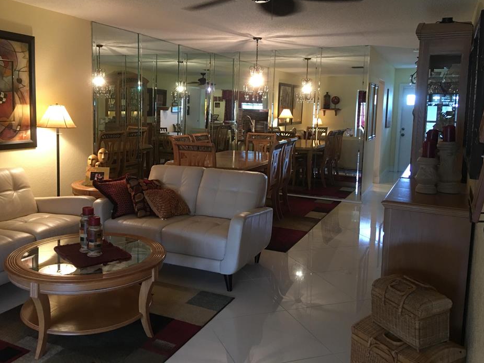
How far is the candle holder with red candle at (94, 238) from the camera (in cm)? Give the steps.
Endpoints: (94, 215), (94, 257)
Real size ≈ 27.8 cm
Size in the image = 257 − 215 = 42 px
Focal length ≈ 450 px
Depth = focal length × real size / size in the image = 450 × 27.8 / 42 = 297.9 cm
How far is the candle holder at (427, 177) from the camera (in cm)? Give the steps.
Endpoints: (427, 157), (425, 193)
Real size ≈ 26.2 cm
Size in the image = √((427 − 425)² + (193 − 157)²) = 36 px
Depth = focal length × real size / size in the image = 450 × 26.2 / 36 = 327.5 cm
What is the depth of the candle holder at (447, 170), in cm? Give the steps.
Endpoints: (449, 141), (449, 193)
Real size ≈ 37.4 cm
Size in the image = 193 − 141 = 52 px
Depth = focal length × real size / size in the image = 450 × 37.4 / 52 = 323.7 cm
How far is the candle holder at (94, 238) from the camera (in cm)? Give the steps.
Endpoints: (94, 215), (94, 257)
Real size ≈ 27.6 cm
Size in the image = 257 − 215 = 42 px
Depth = focal length × real size / size in the image = 450 × 27.6 / 42 = 295.7 cm
